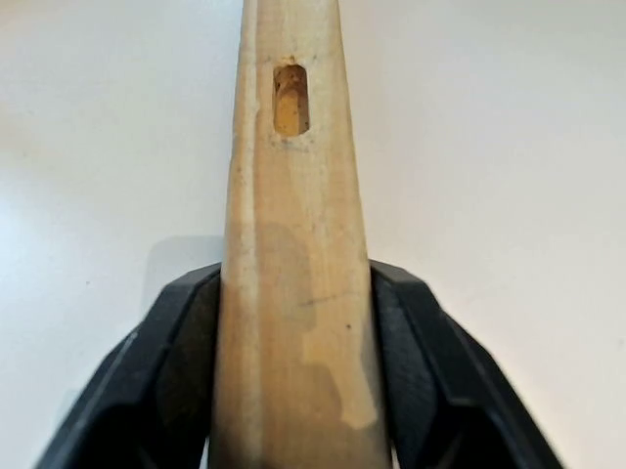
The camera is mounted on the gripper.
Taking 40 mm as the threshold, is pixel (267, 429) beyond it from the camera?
yes
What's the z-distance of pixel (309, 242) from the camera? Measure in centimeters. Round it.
8 cm
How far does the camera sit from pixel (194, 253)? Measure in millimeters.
108 mm
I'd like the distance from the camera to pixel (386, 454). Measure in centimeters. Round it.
7 cm
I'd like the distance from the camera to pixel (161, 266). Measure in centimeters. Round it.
11 cm
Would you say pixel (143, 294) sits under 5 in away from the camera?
yes
